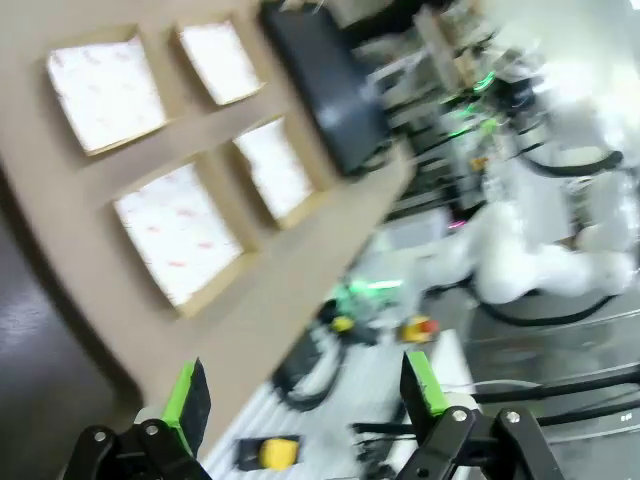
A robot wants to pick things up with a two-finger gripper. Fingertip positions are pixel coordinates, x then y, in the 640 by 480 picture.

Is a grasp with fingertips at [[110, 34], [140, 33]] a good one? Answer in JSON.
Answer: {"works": false, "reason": "too_narrow"}

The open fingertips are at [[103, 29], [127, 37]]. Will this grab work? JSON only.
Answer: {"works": false, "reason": "too_narrow"}

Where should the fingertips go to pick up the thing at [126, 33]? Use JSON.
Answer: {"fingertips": [[109, 23], [121, 42]]}

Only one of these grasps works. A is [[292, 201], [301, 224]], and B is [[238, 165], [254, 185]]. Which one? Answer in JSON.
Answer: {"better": "A", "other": "too_narrow"}

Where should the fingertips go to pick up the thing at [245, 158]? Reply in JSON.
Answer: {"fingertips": [[298, 193], [311, 218]]}

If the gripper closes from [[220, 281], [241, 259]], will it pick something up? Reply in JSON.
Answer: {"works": false, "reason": "too_narrow"}

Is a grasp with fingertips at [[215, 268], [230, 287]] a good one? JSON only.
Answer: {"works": true}

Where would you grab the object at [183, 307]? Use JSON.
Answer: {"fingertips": [[219, 257], [243, 282]]}

